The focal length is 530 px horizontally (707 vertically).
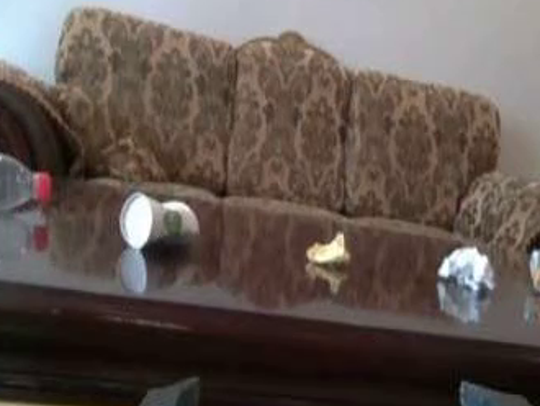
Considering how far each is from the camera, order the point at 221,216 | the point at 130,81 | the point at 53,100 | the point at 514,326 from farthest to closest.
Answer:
the point at 130,81
the point at 53,100
the point at 221,216
the point at 514,326

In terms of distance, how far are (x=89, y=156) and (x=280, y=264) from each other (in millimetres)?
1245

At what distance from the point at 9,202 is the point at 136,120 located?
1492 millimetres

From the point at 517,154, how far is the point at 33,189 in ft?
8.719

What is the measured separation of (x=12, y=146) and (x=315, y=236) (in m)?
1.107

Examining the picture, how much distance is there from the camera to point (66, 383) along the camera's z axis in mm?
555

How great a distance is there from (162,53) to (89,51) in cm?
29.9

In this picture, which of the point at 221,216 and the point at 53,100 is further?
the point at 53,100

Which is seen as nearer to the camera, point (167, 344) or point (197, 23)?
point (167, 344)

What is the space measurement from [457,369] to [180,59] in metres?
1.924

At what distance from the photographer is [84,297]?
1.754 feet

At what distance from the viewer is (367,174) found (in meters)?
2.392

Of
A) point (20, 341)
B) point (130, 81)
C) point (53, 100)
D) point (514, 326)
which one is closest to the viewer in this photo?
point (20, 341)

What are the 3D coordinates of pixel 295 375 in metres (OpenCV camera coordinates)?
(0.030, 0.142, 0.583)

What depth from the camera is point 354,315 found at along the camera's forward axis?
60.6cm

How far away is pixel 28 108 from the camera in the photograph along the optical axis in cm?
169.6

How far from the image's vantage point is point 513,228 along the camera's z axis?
78.34 inches

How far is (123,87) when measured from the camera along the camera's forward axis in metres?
2.267

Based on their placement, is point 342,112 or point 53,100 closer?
point 53,100

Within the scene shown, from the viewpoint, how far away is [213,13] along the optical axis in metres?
2.618

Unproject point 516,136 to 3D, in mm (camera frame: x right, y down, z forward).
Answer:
(1353, -275, 2835)

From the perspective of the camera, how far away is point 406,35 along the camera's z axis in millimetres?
2734

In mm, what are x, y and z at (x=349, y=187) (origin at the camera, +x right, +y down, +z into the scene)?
(367, -55, 2394)
